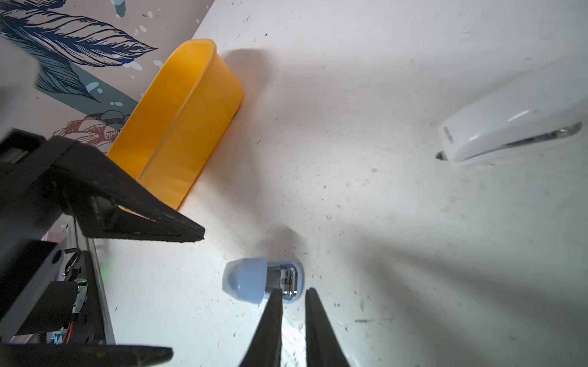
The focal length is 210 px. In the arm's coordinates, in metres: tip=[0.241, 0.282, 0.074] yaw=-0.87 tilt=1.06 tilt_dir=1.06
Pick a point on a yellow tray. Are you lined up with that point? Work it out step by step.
Yellow tray: at (166, 142)
Going straight down, the gripper lands at: (338, 297)
Error right in the image ≈ -0.156 m
Error up in the image ≈ 0.142 m
Image right, in the arm's axes = (cos(yaw), sin(yaw)) = (cos(-0.87), sin(-0.87)) = (0.645, -0.764)
Image up, in the arm's axes = (-sin(yaw), cos(yaw)) = (0.764, 0.645)
Move = error right × image right + error up × image up = -0.156 × (0.645, -0.764) + 0.142 × (0.764, 0.645) = (0.008, 0.211) m
Goal = tip + move = (0.241, 0.282) + (0.008, 0.211) = (0.249, 0.493) m
Distance to move = √(0.008² + 0.211²) = 0.211 m
Lined up (within 0.02 m)? 0.211 ≥ 0.02, so no
